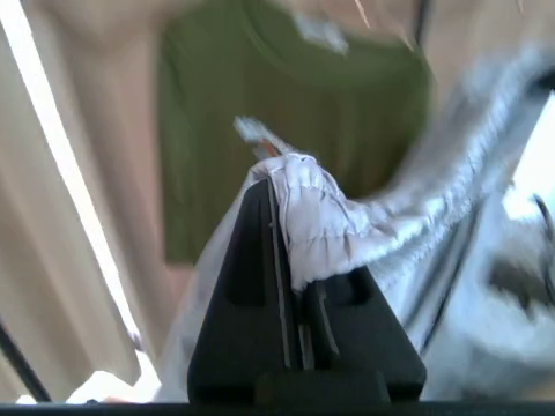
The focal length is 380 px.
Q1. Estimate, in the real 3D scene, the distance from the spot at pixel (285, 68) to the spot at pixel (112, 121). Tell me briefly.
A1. That's roughly 35 cm.

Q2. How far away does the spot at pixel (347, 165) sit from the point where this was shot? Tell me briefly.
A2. It's 54 cm away.

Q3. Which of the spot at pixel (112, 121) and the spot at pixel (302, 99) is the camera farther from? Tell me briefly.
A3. The spot at pixel (112, 121), I'd say.

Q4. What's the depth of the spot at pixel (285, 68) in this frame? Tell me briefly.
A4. About 50 cm.

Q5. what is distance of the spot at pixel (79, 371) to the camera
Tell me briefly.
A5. Roughly 99 cm.

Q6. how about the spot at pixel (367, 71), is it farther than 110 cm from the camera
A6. no

